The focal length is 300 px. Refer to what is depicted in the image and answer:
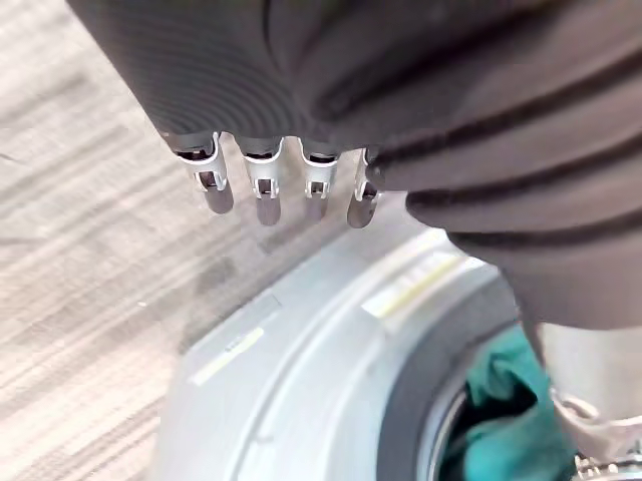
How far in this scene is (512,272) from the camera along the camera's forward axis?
7.3 cm

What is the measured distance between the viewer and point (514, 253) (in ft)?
0.225

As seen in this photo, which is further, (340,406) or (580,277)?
(340,406)

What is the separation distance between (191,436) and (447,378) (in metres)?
0.191

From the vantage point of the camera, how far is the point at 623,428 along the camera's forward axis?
0.102 meters

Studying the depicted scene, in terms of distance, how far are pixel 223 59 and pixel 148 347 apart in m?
0.533

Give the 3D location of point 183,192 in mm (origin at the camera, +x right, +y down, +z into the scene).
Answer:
(-227, -89, 470)

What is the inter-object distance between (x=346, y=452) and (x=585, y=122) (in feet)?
0.612

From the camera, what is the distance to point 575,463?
0.145m

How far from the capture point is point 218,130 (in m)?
0.098

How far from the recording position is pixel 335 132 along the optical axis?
2.86 inches

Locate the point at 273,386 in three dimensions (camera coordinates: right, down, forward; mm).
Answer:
(-39, 94, 209)

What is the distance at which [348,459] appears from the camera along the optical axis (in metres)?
0.171

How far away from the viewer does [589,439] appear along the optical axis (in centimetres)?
10.6

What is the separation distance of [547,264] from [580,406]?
58 millimetres

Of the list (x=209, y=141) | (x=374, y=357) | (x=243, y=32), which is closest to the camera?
(x=243, y=32)

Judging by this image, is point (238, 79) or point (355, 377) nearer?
point (238, 79)

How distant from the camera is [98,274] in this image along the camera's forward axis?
17.85 inches

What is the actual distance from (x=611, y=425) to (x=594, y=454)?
0.118 feet

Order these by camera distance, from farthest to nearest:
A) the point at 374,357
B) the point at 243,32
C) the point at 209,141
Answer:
1. the point at 374,357
2. the point at 209,141
3. the point at 243,32

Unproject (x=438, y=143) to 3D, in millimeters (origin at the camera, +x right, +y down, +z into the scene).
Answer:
(22, -22, 62)
